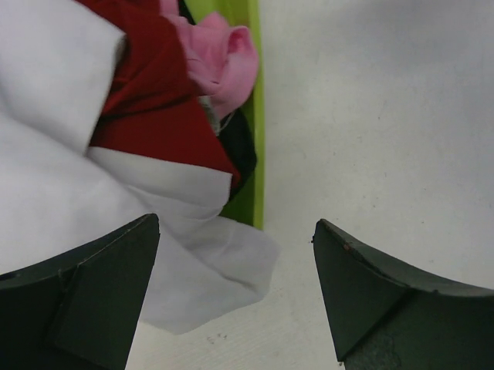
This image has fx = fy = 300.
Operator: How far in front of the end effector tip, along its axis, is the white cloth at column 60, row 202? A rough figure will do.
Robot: Approximately 19 mm.
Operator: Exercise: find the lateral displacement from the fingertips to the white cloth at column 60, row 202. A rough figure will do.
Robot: 101 mm to the left.
